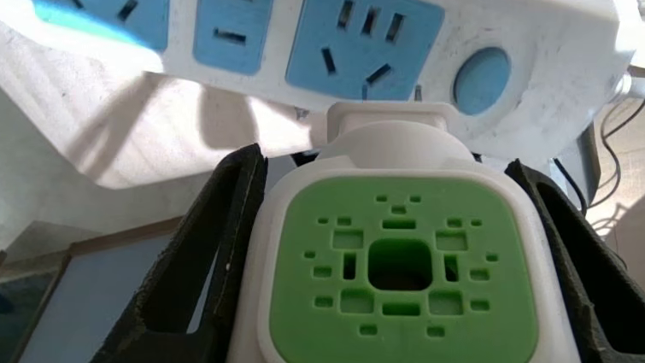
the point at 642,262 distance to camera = 1.357 metres.
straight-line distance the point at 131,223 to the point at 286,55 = 1.478 metres.
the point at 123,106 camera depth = 0.216 metres.
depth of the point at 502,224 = 0.086 metres.
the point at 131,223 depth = 1.533 metres.
